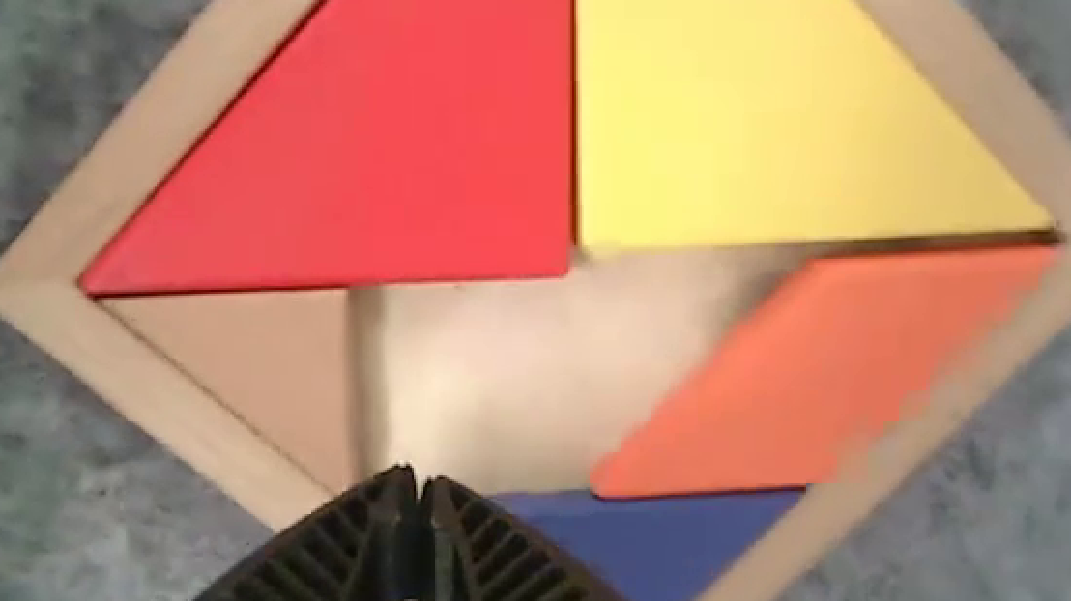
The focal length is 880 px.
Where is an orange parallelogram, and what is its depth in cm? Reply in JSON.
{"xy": [834, 370], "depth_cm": 13.8}
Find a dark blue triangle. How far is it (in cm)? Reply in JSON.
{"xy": [660, 543], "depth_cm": 14.3}
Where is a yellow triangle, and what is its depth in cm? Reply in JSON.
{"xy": [756, 89], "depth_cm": 12.7}
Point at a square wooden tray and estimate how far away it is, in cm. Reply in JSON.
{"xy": [140, 381], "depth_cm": 13.6}
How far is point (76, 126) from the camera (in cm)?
13.4
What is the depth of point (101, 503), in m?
0.143
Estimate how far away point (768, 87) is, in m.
0.127
